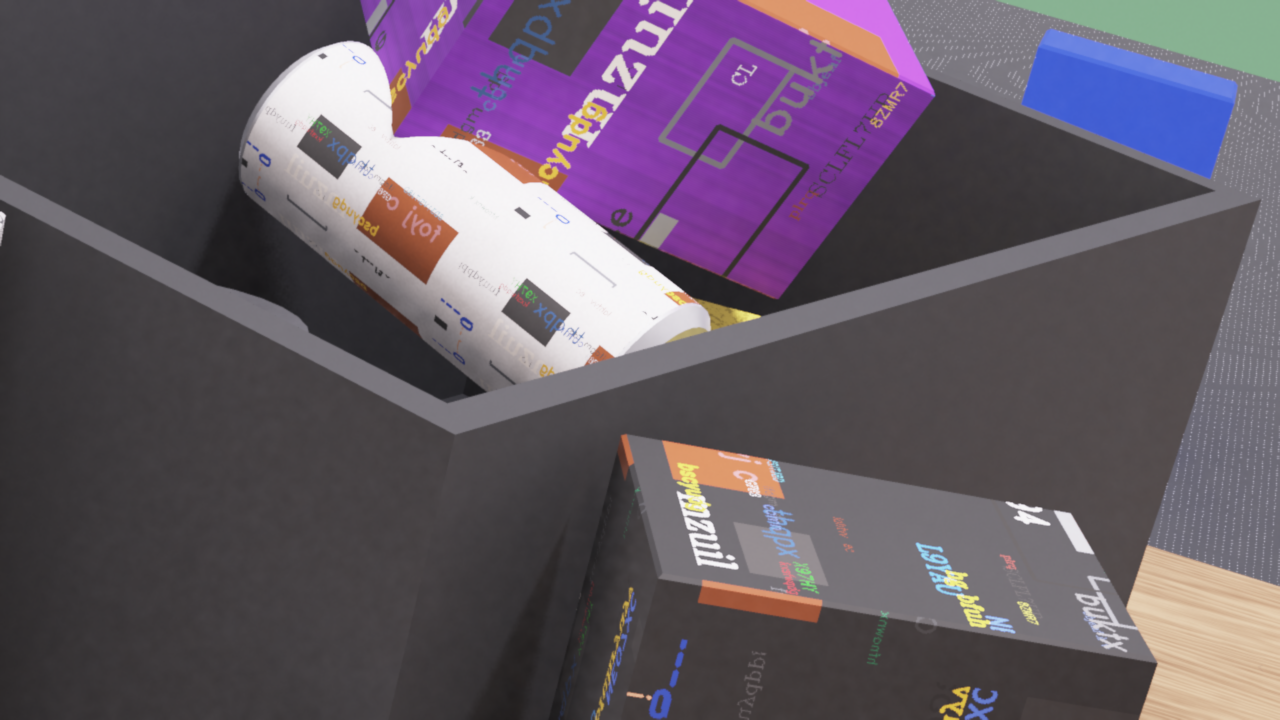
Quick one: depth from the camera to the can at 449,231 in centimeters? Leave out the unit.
75
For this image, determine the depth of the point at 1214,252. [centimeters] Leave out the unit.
82
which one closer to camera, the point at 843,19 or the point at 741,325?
point at 741,325
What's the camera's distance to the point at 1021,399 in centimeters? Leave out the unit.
74
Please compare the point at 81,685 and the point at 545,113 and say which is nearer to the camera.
point at 81,685
